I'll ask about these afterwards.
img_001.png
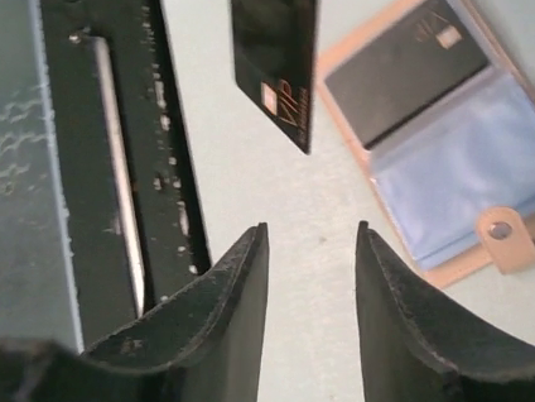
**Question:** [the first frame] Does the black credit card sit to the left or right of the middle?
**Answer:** right

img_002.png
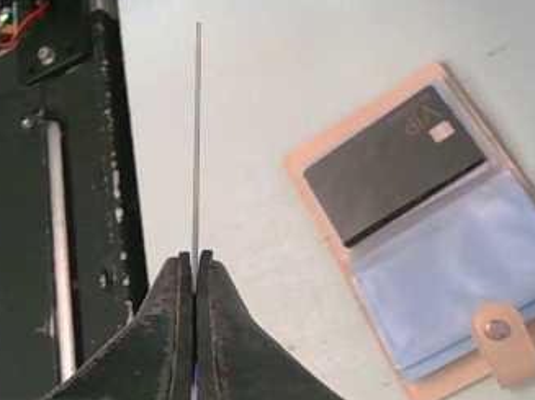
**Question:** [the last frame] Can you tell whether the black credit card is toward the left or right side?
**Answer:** right

